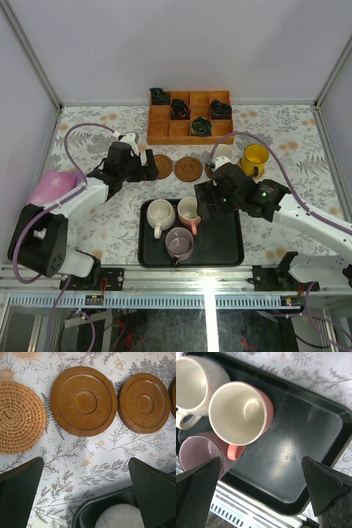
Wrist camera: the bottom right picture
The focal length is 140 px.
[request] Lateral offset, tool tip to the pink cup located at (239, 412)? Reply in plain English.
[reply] The side offset from the fingertips to the pink cup located at (239, 412) works out to 4.2 cm to the left.
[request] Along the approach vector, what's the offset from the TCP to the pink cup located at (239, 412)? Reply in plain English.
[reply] To be level with the pink cup located at (239, 412), the gripper must still advance 13.3 cm.
